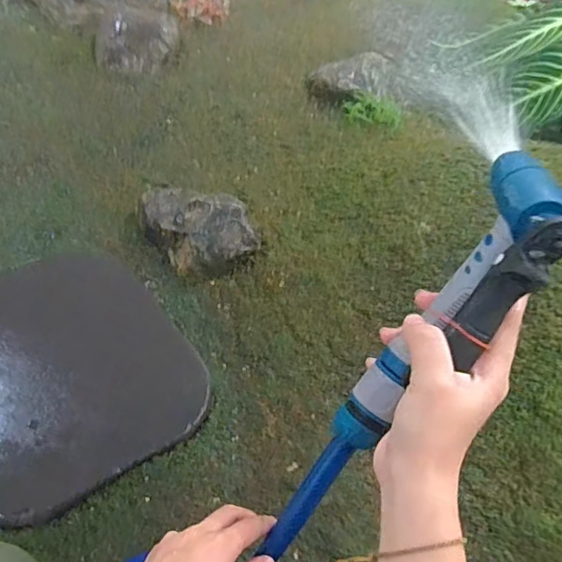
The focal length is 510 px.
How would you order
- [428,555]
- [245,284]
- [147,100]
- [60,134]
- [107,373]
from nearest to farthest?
[428,555] → [107,373] → [245,284] → [60,134] → [147,100]

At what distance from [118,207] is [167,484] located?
604mm

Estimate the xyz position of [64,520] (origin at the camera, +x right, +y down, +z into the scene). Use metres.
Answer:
(-0.320, 0.355, 0.690)

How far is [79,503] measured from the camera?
0.708 m

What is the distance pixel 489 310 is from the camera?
0.989 ft

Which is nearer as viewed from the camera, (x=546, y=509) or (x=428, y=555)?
(x=428, y=555)

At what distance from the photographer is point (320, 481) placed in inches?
14.09

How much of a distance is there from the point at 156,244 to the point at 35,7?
102.9 cm

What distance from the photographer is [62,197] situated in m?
1.086

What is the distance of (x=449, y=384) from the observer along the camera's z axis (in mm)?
283

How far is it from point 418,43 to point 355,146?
1.255 feet

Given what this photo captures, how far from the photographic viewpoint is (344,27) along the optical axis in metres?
1.578

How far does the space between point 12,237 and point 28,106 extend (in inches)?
17.45

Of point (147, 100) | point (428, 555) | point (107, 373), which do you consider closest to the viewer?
point (428, 555)

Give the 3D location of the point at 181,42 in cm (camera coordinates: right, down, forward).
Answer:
(-28.2, -64.7, 146.0)

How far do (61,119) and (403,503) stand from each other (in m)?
1.252

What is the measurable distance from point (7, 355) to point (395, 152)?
2.877 ft

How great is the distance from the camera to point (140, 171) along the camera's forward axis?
1156mm

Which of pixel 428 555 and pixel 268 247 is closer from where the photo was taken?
pixel 428 555

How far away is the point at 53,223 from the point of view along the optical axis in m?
1.048

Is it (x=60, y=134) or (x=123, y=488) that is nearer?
(x=123, y=488)

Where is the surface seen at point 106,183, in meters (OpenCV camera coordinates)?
(-0.393, -0.214, 1.125)

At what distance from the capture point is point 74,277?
90.0cm
